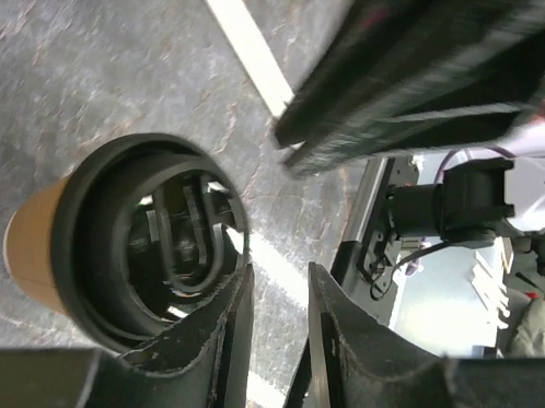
- What depth would a depth sensor at the camera report for the spot at (x=297, y=253) in meters? Reply in plain English.
- The depth is 0.389 m.
- I'd like the distance from the camera to the spot at (x=15, y=340). Measure in meters. Reply in plain English.
- The spot at (x=15, y=340) sits about 0.212 m away.
- Depth estimate for the spot at (x=114, y=249), please. Measure in meters. Reply in plain English.
- Depth: 0.140 m.
- The spot at (x=67, y=380) — depth in meters? Reply in plain English.
- It's 0.033 m away.
- Give the depth of the spot at (x=277, y=293) relative to the camera. Measure in meters. Reply in plain English.
- 0.364 m.
- What's the range from the camera to the spot at (x=280, y=98) in meters? Reply in plain English.
- 0.385 m.
- The spot at (x=387, y=109) — depth in meters? Reply in plain English.
- Depth: 0.128 m.
